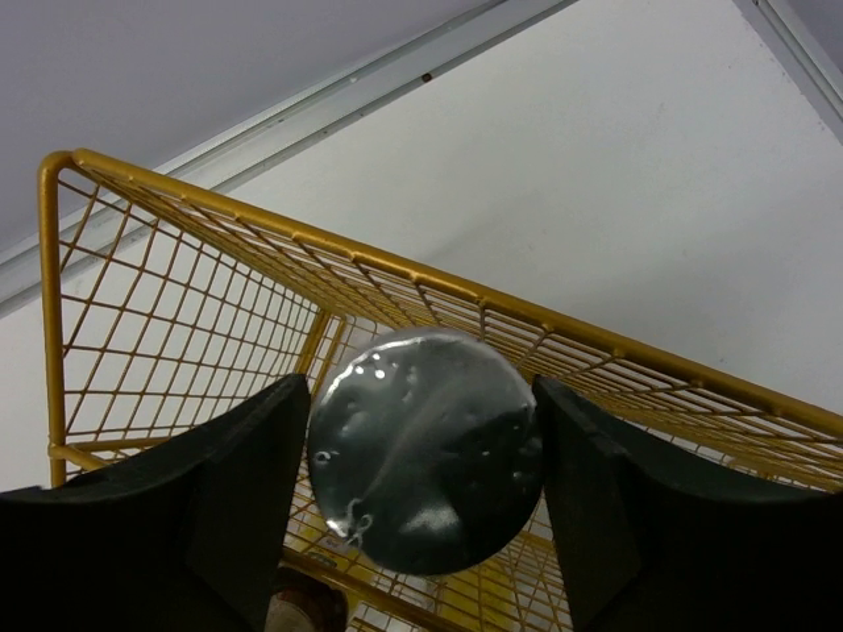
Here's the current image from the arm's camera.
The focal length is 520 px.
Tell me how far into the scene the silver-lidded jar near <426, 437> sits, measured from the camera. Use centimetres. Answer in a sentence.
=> The range from the camera to the silver-lidded jar near <426, 437> is 11.0cm.
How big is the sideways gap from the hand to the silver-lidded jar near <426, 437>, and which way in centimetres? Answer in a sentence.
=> With respect to the gripper tips, the lateral displacement of the silver-lidded jar near <426, 437> is 0.2cm to the right.
